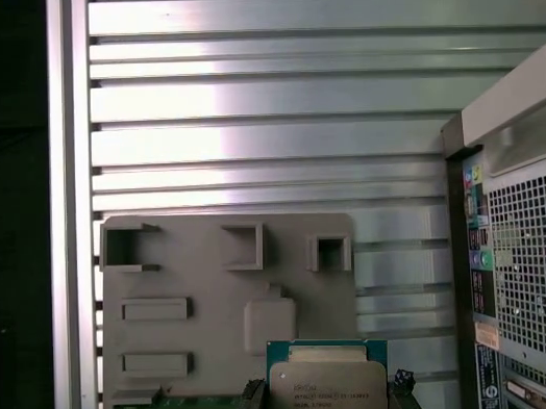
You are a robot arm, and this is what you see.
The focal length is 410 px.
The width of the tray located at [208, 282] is 15.8 centimeters.
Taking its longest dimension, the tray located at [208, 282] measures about 22.2 centimeters.
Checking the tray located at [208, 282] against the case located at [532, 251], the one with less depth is the case.
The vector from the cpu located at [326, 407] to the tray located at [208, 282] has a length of 23.1 centimeters.
